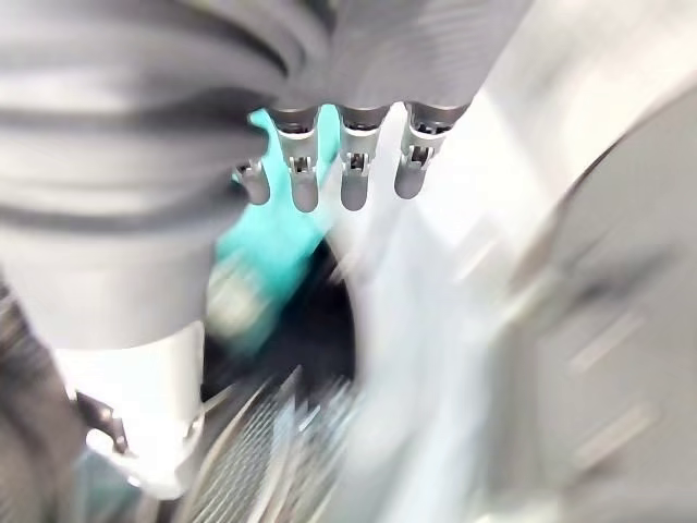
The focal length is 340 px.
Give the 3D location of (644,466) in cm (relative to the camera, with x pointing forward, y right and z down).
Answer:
(12.4, 11.4, 6.9)

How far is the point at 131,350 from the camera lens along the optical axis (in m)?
0.066

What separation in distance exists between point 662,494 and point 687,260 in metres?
0.099

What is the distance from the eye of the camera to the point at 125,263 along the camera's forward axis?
5.5 centimetres

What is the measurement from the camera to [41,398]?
0.156 metres

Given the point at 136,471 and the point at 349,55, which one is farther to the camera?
the point at 136,471

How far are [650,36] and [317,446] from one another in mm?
311

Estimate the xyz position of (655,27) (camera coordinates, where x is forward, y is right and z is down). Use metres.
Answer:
(0.204, 0.198, -0.153)

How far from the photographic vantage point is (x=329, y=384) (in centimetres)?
18.8

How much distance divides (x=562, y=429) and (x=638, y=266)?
0.289ft

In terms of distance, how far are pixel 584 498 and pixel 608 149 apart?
0.663ft

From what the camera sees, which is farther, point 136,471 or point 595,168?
point 595,168

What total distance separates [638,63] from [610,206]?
3.89 inches

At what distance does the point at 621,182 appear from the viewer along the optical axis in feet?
0.648

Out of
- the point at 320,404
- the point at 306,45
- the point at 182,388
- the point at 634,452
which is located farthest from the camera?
the point at 320,404

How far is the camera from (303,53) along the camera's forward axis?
6.3 cm

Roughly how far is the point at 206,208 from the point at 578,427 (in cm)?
16.9

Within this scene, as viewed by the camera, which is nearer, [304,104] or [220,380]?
[304,104]

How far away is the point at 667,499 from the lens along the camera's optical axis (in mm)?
115

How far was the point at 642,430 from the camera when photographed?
0.130 meters

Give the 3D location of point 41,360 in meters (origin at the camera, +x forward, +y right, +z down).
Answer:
(0.161, -0.136, 0.039)

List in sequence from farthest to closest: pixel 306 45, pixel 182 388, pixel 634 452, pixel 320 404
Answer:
pixel 320 404 > pixel 634 452 > pixel 182 388 > pixel 306 45

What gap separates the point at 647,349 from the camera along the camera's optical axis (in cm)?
14.4
